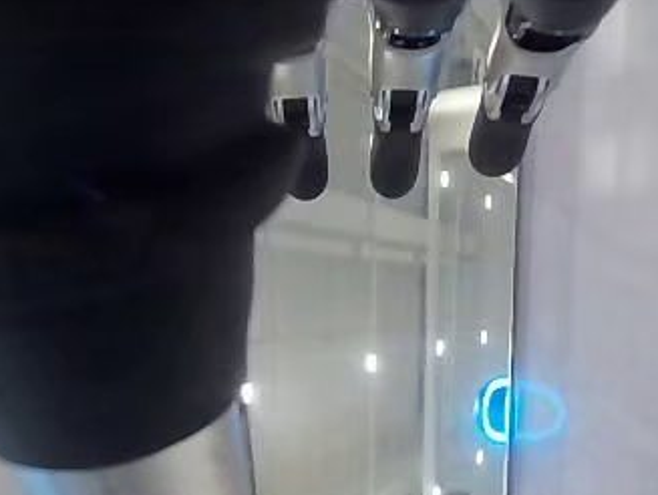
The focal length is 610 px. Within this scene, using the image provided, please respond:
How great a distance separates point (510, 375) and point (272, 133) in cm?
48.2

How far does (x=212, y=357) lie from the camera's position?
6.6 centimetres

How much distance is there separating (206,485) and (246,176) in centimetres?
3.7

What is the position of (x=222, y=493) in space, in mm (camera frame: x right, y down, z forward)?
(-13, 30, 71)

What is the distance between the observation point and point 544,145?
499 mm

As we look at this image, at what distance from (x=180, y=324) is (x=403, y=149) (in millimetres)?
133

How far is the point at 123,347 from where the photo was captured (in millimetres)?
60

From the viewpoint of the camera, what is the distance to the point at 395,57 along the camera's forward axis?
0.482 feet

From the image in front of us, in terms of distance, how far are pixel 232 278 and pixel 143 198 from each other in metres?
0.01

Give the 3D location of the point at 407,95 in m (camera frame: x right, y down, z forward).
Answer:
(0.020, -0.038, 0.163)

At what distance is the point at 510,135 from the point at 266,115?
0.12m

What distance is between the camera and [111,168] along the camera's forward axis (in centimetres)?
5.5

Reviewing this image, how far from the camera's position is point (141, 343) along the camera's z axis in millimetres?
60

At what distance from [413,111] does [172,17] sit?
12.4 cm

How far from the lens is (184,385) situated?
64 millimetres

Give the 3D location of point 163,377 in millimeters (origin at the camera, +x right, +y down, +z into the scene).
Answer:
(-18, 14, 62)

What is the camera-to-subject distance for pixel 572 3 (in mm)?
89

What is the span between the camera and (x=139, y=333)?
0.196 feet
